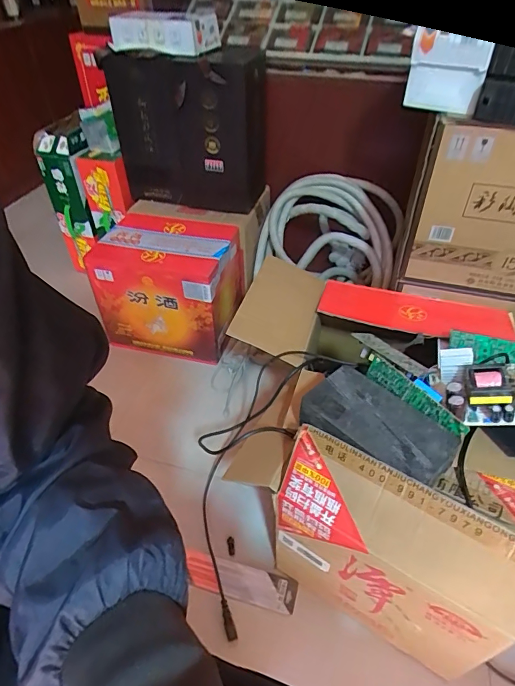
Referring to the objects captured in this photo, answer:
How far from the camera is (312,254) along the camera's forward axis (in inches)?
50.68

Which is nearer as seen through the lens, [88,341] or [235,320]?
[88,341]

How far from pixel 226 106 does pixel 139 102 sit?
0.661 ft

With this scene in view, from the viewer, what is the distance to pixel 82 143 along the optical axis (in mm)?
1133

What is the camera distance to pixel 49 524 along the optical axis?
0.813 feet

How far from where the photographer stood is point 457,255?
84.7 cm

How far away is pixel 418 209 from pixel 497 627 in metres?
0.787

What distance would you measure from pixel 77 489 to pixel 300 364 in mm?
559

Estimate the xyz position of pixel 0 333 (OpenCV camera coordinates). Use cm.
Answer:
(-13.3, -0.5, 22.4)

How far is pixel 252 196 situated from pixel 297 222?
0.241 m

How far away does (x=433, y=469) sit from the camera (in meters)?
0.521

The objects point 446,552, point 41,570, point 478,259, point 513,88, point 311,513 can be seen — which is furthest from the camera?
point 478,259

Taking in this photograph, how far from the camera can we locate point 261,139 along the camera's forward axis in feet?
3.607

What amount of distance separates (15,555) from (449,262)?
855 mm

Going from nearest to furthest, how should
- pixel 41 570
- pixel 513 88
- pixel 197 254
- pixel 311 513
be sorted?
pixel 41 570 < pixel 311 513 < pixel 513 88 < pixel 197 254

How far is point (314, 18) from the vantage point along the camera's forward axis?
0.961 m

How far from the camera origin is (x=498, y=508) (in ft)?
1.821

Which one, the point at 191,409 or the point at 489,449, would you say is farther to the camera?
the point at 191,409

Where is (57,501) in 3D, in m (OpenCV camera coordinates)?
(-0.118, 0.094, 0.256)

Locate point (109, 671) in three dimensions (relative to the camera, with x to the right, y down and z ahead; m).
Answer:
(-0.066, 0.147, 0.194)

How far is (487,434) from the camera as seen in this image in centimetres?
60.6

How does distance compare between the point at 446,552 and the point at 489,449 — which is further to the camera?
the point at 489,449

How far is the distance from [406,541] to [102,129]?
44.71 inches
